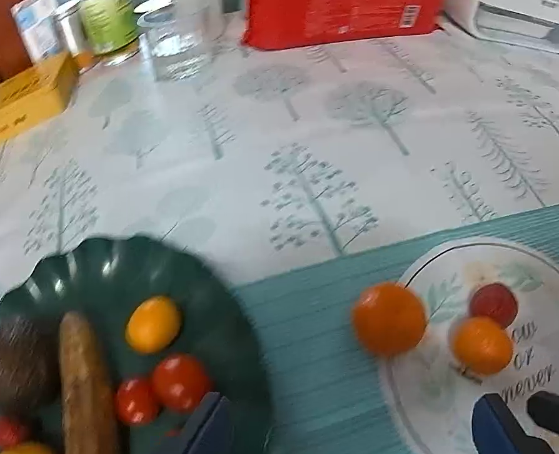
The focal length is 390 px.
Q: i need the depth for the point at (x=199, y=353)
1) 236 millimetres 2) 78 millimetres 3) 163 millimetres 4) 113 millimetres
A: 1)
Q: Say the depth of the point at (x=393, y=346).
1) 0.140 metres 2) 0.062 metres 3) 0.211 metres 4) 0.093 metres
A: 3)
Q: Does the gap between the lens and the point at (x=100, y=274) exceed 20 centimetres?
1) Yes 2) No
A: 1)
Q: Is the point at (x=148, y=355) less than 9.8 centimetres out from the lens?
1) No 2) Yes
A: 1)
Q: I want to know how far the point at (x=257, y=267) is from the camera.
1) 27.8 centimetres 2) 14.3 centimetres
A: 1)
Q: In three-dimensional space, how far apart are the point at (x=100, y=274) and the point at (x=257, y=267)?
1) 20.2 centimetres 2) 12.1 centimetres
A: 2)
